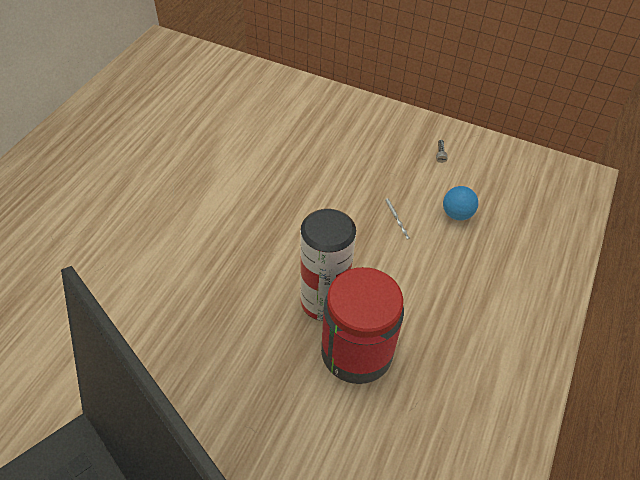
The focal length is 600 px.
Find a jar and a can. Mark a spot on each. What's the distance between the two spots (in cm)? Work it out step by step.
Jar: pixel (361, 324), depth ≈ 53.4 cm
Can: pixel (324, 255), depth ≈ 56.2 cm
Offset in the image plane ≈ 6.9 cm
Depth offset = 56.2 - 53.4 = 2.8 cm
Distance = sqrt(offset in the image plane^2 + depth offset^2) = sqrt(6.9^2 + 2.8^2) = 7.4 cm
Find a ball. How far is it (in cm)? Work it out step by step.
Location: (460, 203)
Opposite edges: (443, 203), (477, 203)
Apparent span = 477 - 443 = 34 px
Real span ≈ 4.0 cm
Depth = focal length * real span / apparent span = 600 * 4.0 / 34 = 70.6 cm
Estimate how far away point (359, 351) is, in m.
0.556
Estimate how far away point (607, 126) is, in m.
1.126
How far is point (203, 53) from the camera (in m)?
0.955
